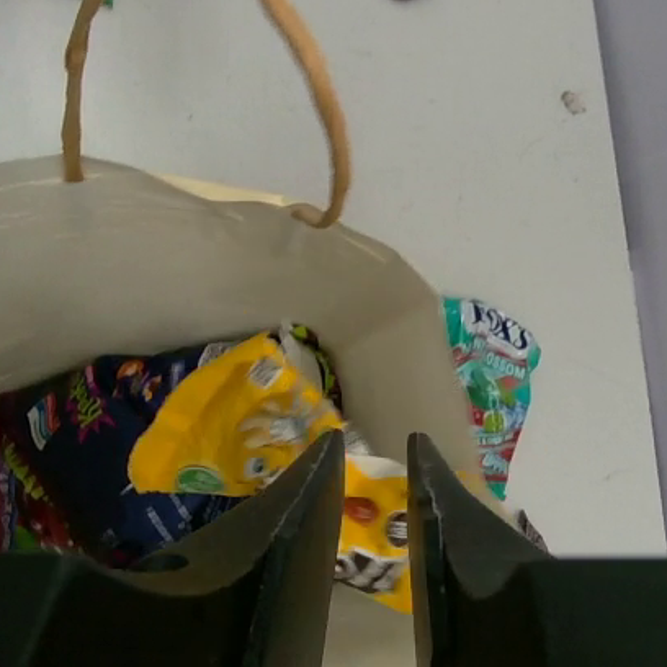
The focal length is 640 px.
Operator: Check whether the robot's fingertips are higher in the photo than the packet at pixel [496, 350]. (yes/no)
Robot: No.
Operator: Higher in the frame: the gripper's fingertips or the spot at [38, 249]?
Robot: The spot at [38, 249] is higher in the frame.
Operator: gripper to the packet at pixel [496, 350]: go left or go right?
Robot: Right, as far as I can tell.
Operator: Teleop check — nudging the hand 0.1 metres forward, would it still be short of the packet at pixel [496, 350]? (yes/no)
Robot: yes
